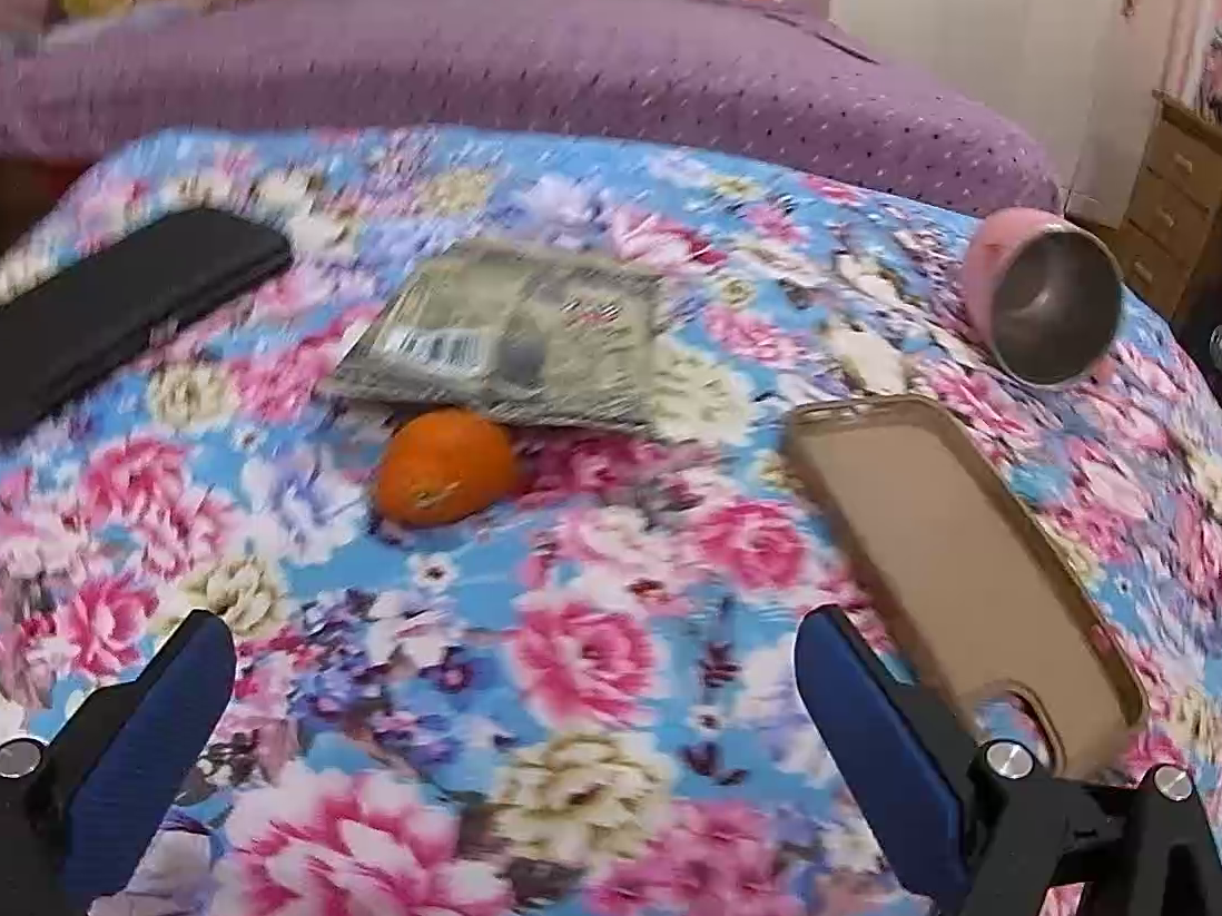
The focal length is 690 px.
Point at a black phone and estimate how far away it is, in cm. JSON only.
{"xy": [117, 318], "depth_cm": 23.0}
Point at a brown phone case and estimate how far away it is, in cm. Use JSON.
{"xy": [957, 574], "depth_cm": 16.9}
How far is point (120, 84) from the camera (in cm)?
88.6
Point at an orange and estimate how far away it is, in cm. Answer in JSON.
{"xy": [447, 465], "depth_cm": 18.1}
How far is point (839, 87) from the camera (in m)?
0.832
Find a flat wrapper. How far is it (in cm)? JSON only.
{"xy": [512, 348], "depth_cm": 21.5}
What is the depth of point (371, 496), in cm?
19.1
